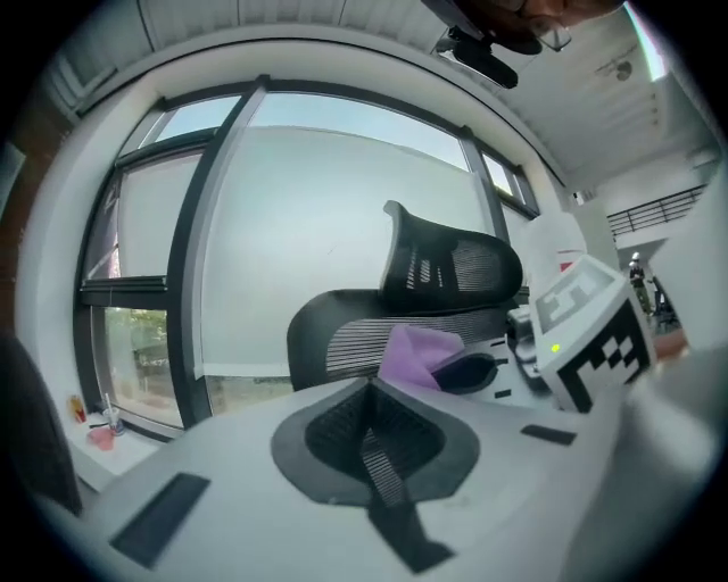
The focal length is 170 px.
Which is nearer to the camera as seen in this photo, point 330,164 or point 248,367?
point 248,367

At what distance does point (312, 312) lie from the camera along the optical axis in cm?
17.1

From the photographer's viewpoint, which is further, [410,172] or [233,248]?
[410,172]

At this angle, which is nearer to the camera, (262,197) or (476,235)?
(476,235)

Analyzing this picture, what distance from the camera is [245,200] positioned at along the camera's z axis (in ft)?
2.05

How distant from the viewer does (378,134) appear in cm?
89.2

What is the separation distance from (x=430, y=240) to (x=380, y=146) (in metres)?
0.95

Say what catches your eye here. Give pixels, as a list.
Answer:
- large window [329, 205]
- purple cloth [413, 352]

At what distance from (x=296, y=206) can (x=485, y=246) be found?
73.5cm

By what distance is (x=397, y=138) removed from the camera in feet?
3.08

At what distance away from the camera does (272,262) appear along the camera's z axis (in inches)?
25.38

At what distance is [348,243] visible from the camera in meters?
0.74

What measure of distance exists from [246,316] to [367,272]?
0.54 metres

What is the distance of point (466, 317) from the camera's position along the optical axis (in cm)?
29.0

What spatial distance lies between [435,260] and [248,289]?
0.67 meters

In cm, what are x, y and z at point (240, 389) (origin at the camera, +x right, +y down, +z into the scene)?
(-52.9, 41.4, 56.8)

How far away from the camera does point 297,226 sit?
685 mm

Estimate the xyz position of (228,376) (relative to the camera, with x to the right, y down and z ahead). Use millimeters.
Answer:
(-574, 357, 554)
